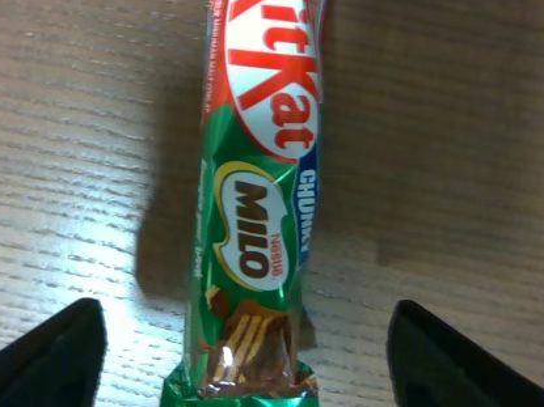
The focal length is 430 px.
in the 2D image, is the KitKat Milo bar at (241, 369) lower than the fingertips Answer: yes
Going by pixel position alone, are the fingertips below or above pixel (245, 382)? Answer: above
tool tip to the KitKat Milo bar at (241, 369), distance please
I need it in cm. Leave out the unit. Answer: 1.0
